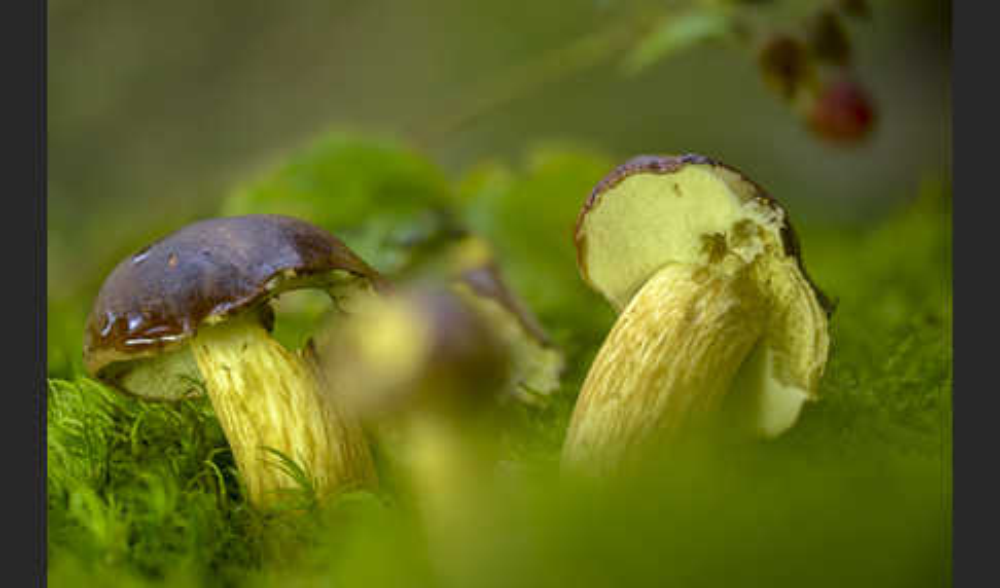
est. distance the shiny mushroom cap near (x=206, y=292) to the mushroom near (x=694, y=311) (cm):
12
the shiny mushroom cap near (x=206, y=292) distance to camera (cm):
28
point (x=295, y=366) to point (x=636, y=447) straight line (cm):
9
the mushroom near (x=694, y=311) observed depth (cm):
31
